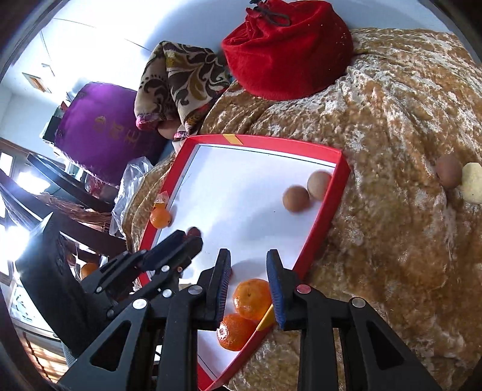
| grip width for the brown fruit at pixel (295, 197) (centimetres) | 2.1 |
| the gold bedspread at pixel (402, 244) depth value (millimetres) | 90 |
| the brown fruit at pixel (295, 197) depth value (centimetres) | 14.0 |
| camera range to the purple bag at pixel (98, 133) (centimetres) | 31.5 |
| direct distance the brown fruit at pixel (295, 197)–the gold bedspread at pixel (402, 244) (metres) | 0.090 |
